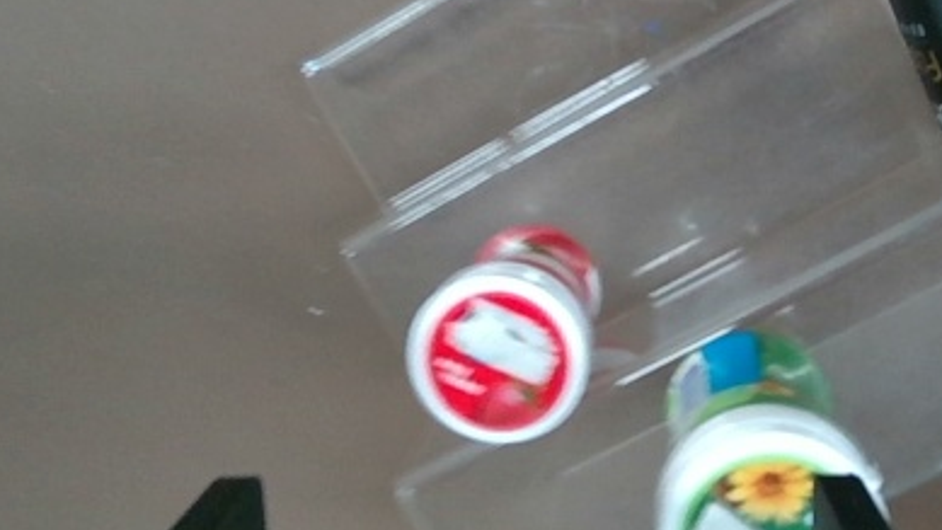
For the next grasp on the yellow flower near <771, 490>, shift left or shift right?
right
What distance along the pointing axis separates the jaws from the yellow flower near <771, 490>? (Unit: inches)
2.5 inches
